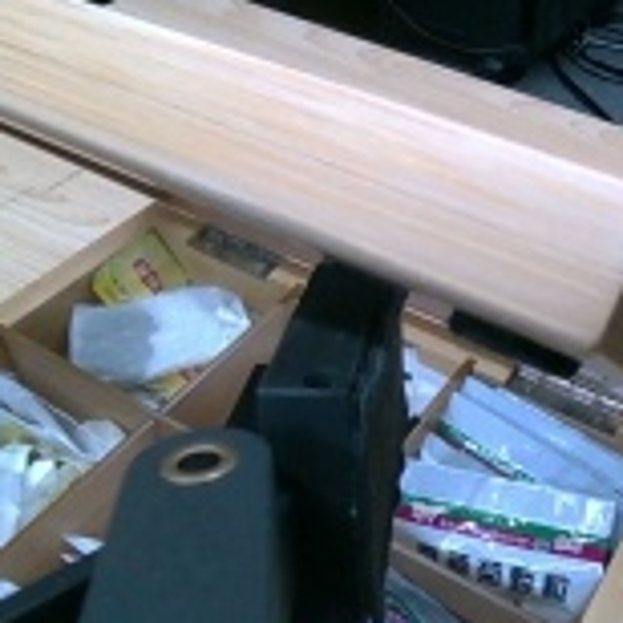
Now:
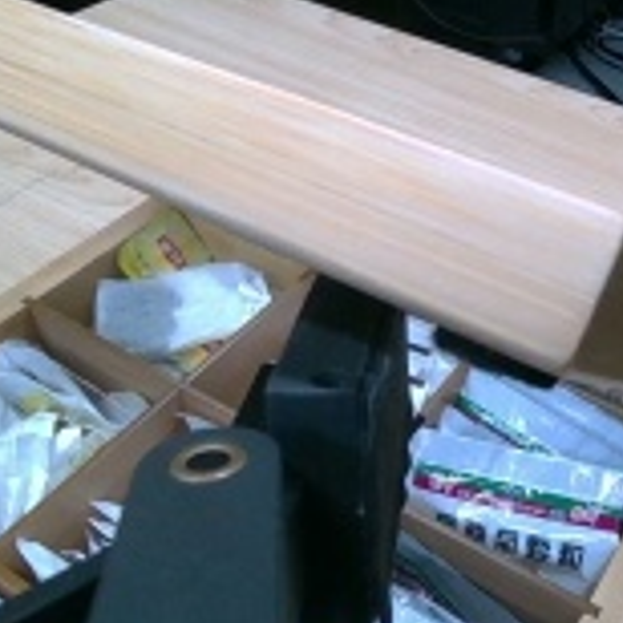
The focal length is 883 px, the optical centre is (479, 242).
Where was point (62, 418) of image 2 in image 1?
[35, 450]
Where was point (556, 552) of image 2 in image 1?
[540, 584]
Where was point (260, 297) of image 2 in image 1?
[240, 321]
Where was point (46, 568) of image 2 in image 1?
hidden
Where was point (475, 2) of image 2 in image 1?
[456, 11]
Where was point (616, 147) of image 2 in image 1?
[598, 162]
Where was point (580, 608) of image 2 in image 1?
out of view
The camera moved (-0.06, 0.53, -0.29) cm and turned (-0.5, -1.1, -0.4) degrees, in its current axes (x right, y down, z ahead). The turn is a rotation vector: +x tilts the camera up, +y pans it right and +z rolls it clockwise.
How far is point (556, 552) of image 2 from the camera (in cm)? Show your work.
Match in image 1: (540, 584)
Lens distortion: small
Without the rotation = (540, 584) rotated by (0.5, 1.1, 0.4) degrees = (554, 576)
Disparity in y = 576 - 552 = 24 px
Pixels from centre = 576 - 242 = 334 px
Depth = (focal length · move down - pixels from centre · move ahead) / disparity = (883 · 0.53 - 334 · (-0.29)) / 24 = (467.99 - (-96.86)) / 24 = 564.85 / 24 = 23.5 cm
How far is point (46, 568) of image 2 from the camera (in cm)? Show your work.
Match in image 1: hidden, so can't triangulate
Depth ≈ 22.5 cm
